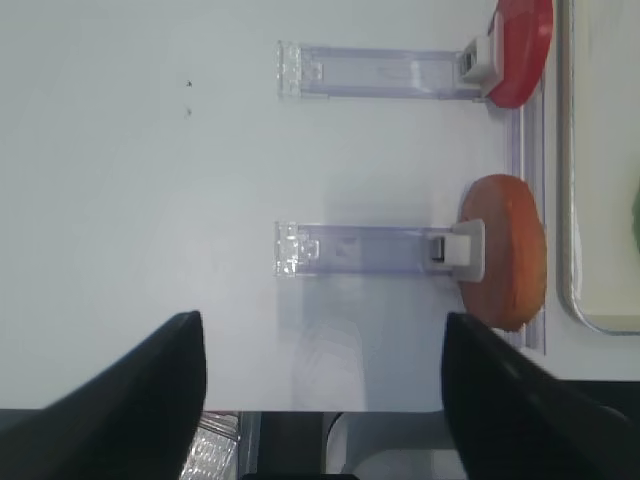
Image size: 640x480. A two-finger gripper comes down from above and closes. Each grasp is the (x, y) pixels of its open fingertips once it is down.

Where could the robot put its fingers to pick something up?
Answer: [[456, 290], [552, 201]]

